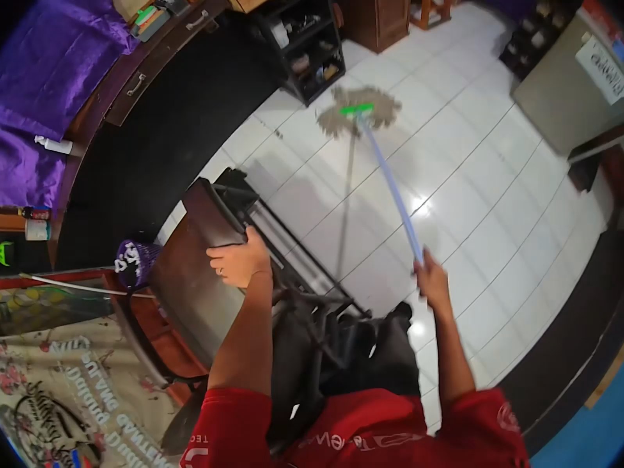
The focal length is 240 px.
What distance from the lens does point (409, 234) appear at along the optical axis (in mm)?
543

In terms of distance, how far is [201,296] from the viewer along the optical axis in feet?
2.300

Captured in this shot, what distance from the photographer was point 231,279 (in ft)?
1.471

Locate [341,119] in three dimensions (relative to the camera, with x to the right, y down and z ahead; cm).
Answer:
(16.3, -64.6, 124.2)

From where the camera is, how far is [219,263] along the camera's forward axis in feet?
1.497

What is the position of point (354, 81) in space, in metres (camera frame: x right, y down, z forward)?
(0.253, -0.935, 1.233)

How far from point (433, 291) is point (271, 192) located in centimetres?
110.2

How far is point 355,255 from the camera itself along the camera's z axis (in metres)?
1.232

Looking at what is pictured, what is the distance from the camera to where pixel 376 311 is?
47.50 inches

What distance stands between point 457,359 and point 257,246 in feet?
1.395

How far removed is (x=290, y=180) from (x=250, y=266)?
95.4cm

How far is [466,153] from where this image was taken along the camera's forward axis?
126.0 cm

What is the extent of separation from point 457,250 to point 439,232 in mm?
143

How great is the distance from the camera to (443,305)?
36.6 centimetres

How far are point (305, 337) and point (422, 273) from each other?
28.1cm

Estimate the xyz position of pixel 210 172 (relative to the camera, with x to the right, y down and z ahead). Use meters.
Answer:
(-0.665, -0.408, 1.441)

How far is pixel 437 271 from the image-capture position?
417 millimetres
